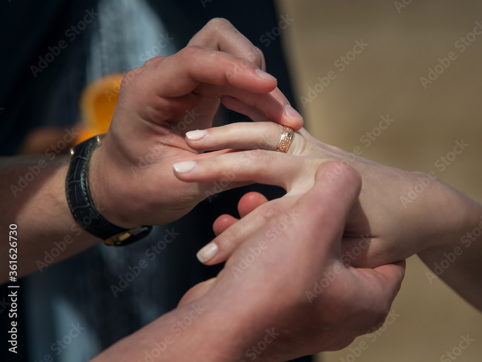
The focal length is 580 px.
Let me know the depth of the wristwatch at pixel [87, 204]. Use centimetres. Reply in plain English. The camera is 36.4 centimeters from the wristwatch at pixel [87, 204].
